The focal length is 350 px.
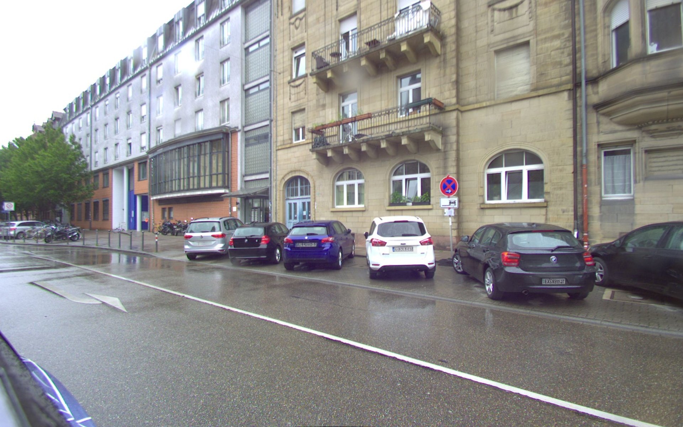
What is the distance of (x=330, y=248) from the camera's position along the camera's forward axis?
404 inches

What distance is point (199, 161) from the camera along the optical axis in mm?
25784

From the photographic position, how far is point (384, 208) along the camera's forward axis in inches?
616

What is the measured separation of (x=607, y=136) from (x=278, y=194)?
50.9ft

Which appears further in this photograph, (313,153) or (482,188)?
(313,153)

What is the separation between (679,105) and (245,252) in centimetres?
1281

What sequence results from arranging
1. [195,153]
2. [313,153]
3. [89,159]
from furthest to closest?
[89,159], [195,153], [313,153]

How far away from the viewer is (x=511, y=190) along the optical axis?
12.8 metres

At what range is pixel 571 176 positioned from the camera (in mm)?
11413

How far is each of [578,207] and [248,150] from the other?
1884 centimetres

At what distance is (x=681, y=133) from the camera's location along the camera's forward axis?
976 cm

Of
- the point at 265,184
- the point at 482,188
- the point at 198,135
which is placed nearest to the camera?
the point at 482,188

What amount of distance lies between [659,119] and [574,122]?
207 cm

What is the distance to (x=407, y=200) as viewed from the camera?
1498cm

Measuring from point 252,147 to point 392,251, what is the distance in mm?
17119

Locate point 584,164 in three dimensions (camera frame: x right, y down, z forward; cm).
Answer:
(778, -144, 1112)

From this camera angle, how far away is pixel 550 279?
6.06 metres

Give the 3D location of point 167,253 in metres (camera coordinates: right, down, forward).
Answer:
(-8.06, 1.90, 16.93)

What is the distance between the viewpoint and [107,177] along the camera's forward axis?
137 ft

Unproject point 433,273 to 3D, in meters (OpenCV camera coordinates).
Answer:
(2.35, 1.44, 8.54)

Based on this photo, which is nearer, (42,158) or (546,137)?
(546,137)

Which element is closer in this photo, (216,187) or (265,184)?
(265,184)

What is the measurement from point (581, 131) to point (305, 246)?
9370 millimetres
